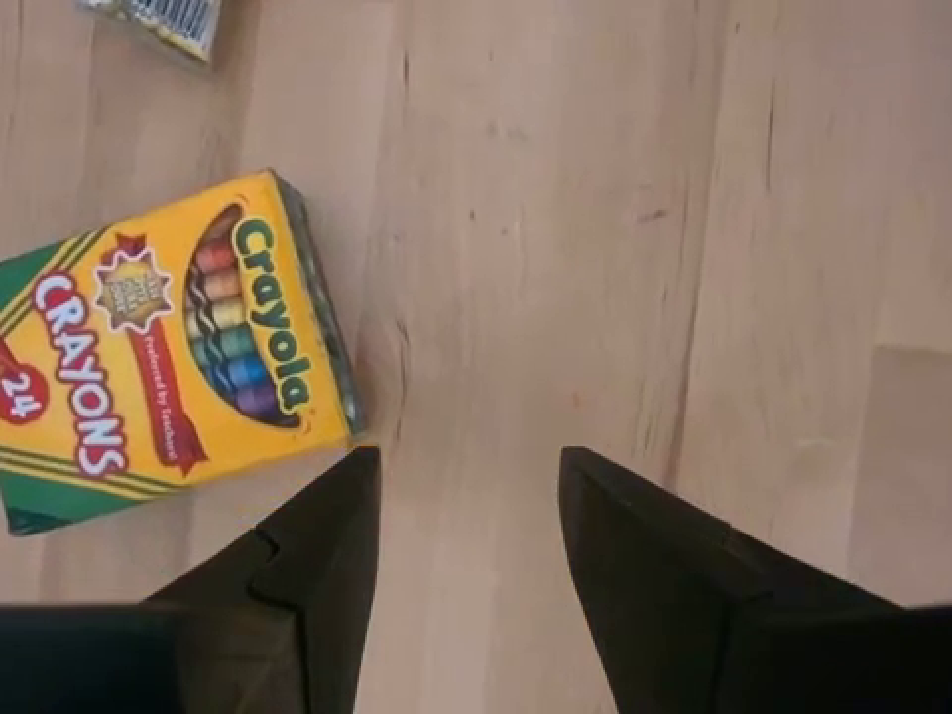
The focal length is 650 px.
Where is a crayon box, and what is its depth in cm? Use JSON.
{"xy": [149, 336], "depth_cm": 16.6}
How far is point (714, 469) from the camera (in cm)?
17.4
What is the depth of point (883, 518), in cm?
16.9
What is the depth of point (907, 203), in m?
0.168
